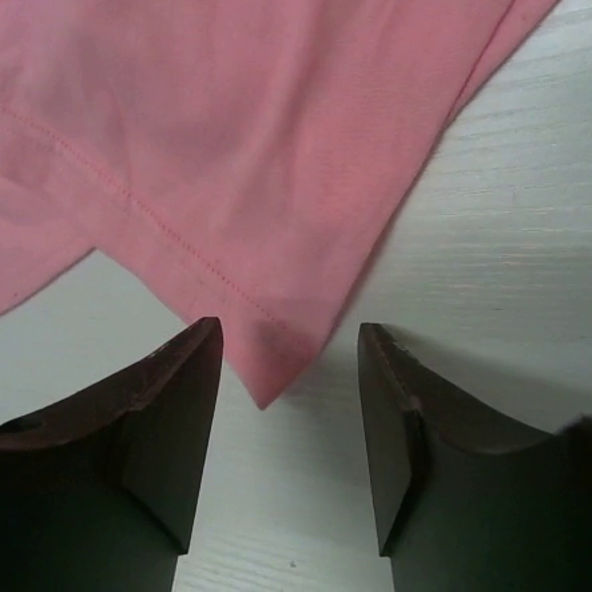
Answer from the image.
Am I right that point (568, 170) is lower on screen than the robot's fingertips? no
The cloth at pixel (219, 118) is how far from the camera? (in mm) 158 mm
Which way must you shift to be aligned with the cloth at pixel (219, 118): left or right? left
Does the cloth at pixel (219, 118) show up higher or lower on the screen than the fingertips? higher
